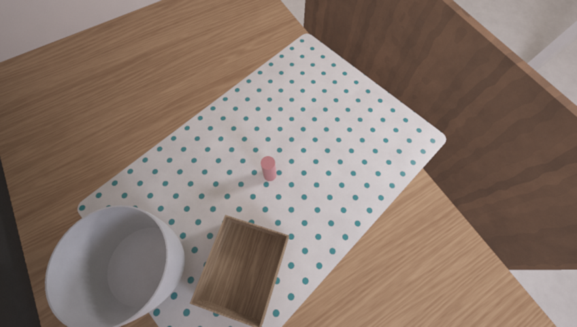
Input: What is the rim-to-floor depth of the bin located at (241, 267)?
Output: about 55 millimetres
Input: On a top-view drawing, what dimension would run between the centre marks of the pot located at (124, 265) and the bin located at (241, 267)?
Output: about 185 millimetres
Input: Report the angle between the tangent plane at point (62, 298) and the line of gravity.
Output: about 3°
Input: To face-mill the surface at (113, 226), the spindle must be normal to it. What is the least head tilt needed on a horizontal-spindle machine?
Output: about 9°
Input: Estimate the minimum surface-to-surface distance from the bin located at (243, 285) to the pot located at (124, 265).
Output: about 36 millimetres
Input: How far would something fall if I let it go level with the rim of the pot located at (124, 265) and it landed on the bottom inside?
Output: about 114 millimetres
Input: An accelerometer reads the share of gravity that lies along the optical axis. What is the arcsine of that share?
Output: about 68°
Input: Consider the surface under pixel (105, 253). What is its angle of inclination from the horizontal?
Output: about 76°
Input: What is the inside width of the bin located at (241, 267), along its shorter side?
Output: about 114 millimetres
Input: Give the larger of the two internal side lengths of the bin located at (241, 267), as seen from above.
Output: about 143 millimetres
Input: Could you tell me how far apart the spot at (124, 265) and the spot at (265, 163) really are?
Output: about 321 millimetres
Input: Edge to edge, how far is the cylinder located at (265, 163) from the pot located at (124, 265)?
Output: about 189 millimetres
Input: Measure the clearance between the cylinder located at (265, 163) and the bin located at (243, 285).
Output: about 99 millimetres
